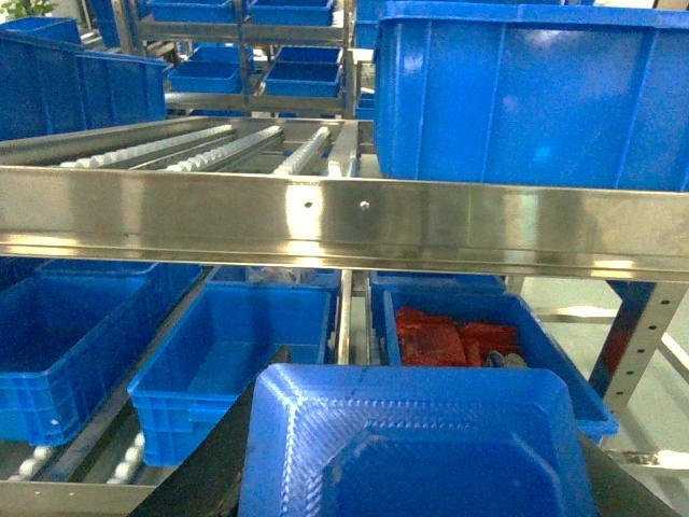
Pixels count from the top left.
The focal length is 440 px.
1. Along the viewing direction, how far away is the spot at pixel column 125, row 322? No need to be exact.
100 centimeters
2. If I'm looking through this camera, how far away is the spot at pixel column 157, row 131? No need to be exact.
103 centimeters
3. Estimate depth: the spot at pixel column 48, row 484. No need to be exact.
72 centimeters
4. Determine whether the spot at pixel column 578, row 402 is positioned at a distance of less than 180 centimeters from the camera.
yes
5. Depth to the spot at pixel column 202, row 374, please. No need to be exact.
102 centimeters
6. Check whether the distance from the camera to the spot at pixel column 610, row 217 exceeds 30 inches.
no
